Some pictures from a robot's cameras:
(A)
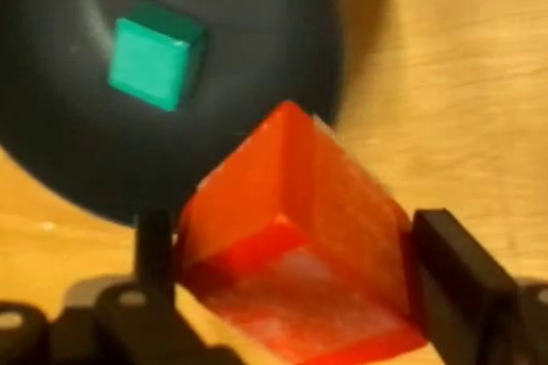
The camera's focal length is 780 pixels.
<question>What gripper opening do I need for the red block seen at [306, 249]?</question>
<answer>51 millimeters</answer>
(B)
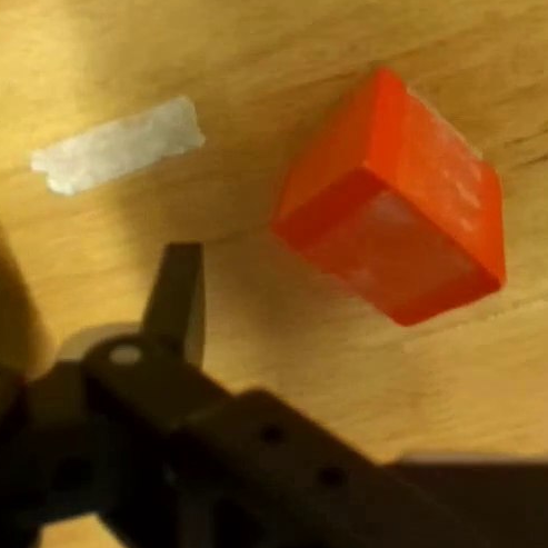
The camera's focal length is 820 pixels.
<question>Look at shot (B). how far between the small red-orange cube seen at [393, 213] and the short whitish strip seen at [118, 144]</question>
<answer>75 millimeters</answer>
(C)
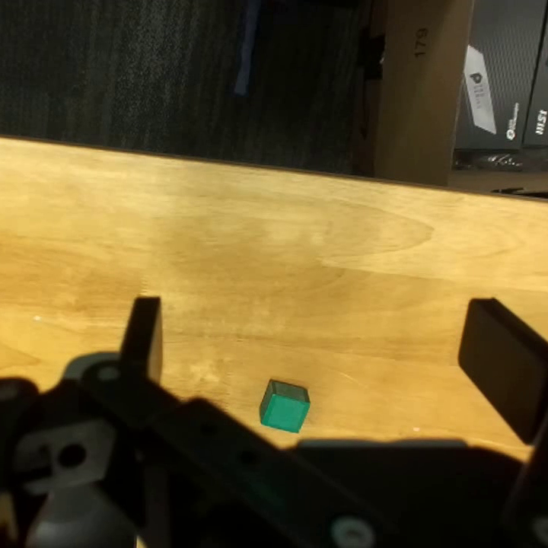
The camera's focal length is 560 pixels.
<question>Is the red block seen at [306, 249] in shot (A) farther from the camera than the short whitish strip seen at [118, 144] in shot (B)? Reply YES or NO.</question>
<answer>NO</answer>
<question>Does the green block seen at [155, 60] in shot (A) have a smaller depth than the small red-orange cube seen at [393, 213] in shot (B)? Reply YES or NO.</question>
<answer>NO</answer>
